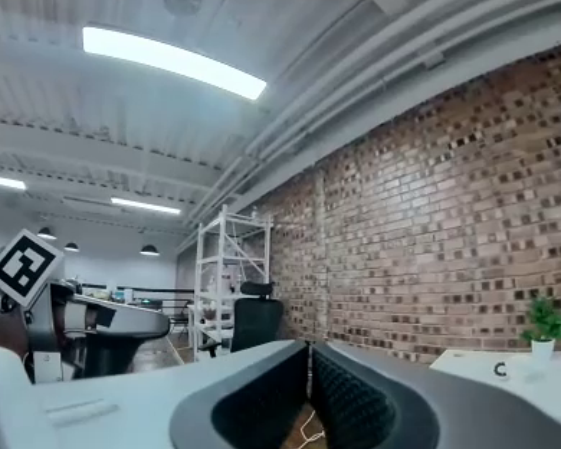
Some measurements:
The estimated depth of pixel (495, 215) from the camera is 30.8 inches.
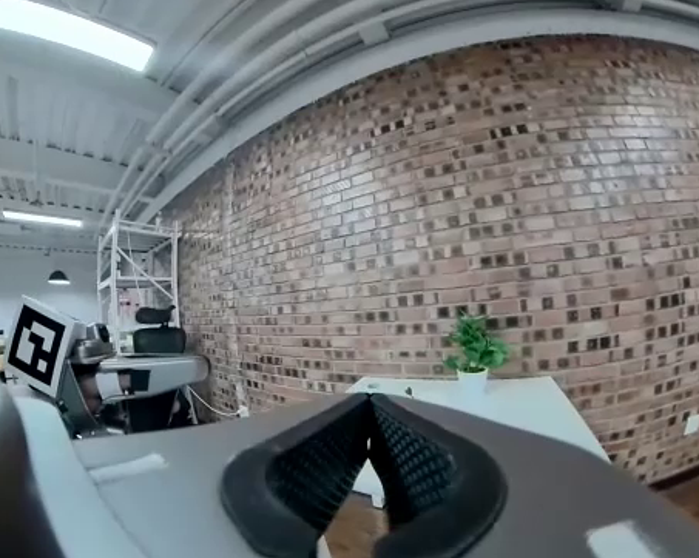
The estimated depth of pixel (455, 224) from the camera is 33.6 inches.
